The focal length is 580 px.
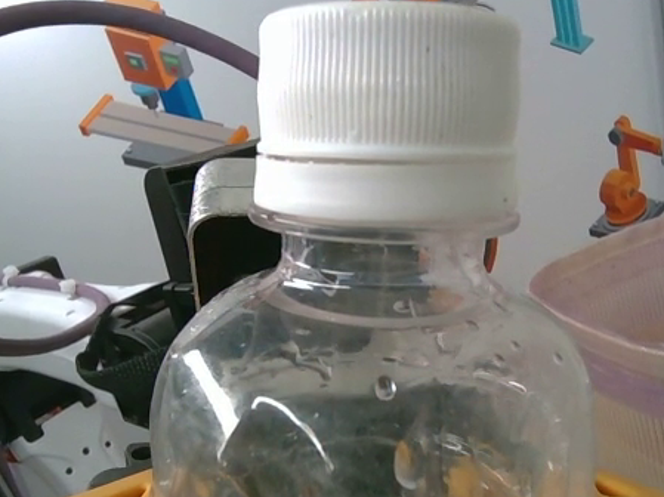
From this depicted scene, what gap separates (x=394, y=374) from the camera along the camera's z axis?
0.201ft

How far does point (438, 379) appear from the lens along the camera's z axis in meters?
0.06

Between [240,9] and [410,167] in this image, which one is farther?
[240,9]

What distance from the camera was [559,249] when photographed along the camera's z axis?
0.83 meters

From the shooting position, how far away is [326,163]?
62 mm

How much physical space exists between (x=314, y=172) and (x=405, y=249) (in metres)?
0.01

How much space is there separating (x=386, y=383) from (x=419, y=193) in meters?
0.02

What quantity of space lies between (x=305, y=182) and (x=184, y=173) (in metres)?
0.15

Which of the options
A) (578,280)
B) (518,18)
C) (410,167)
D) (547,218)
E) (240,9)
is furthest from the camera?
(547,218)

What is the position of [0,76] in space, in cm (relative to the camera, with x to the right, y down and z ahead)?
(-36.4, -18.9, 67.0)

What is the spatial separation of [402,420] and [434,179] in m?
0.03

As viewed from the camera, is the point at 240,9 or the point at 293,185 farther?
the point at 240,9

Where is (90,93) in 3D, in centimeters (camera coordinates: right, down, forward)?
(-27.5, -17.6, 68.9)

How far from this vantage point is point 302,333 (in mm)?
66

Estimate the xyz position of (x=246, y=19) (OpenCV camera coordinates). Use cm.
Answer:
(-9.9, -26.5, 70.0)

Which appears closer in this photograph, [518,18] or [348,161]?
[348,161]

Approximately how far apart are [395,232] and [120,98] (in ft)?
2.30

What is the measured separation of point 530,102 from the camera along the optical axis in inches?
30.58

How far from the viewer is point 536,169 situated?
0.80m

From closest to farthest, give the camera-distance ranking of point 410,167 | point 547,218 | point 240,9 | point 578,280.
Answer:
point 410,167 → point 578,280 → point 240,9 → point 547,218

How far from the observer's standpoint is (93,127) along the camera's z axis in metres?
0.70

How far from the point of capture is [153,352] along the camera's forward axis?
249 millimetres

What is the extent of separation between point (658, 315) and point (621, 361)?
0.22 meters
